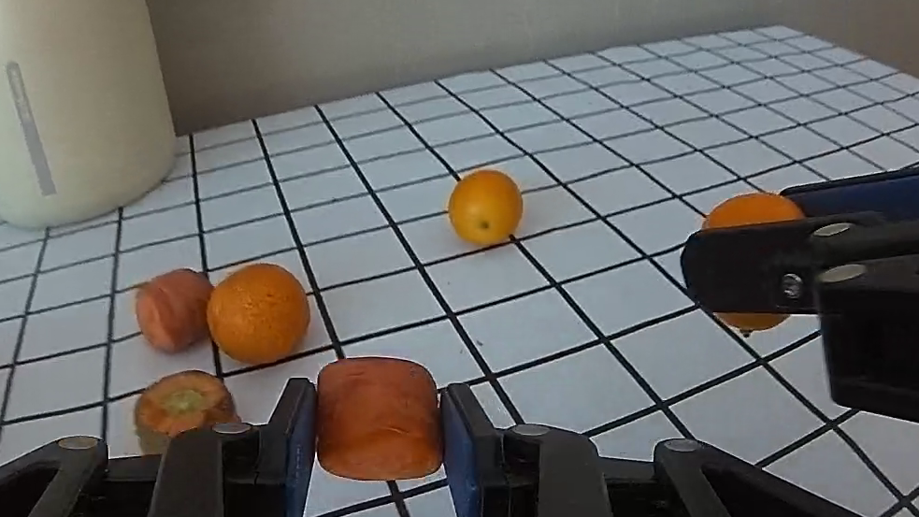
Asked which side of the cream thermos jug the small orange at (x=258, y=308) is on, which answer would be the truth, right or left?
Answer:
right
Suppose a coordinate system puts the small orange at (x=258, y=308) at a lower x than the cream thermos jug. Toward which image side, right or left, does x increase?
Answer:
left
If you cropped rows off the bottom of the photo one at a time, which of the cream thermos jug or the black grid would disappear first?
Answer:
the black grid
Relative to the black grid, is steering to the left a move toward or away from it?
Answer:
toward
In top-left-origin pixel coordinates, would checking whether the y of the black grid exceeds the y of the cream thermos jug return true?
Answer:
yes
